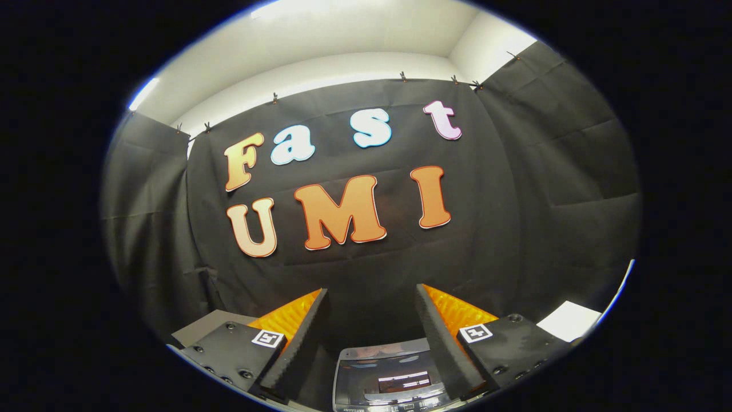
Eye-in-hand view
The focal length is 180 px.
Estimate the distance between the camera and pixel [231, 239]. Measure in cm.
=> 77.1 cm
Tell me the distance from the viewpoint to pixel [288, 207]. Measure in cm.
=> 79.1 cm
how far away is the black cloth wall at [515, 201] from the camera in this shot
Measure in cm.
=> 88.4 cm
